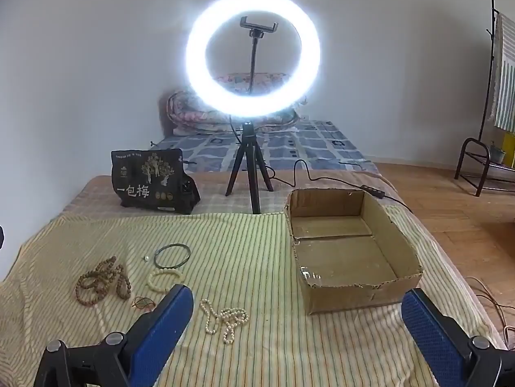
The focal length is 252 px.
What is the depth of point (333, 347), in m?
0.276
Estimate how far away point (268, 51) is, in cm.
142.2
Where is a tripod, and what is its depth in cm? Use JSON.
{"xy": [252, 52], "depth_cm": 40.8}
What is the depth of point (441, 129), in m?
1.775
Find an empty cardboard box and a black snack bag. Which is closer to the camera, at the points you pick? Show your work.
Empty cardboard box: at (408, 256), depth: about 35.4 cm
Black snack bag: at (150, 183), depth: about 51.2 cm
Compare the depths: 35.4 < 51.2
Closer: empty cardboard box
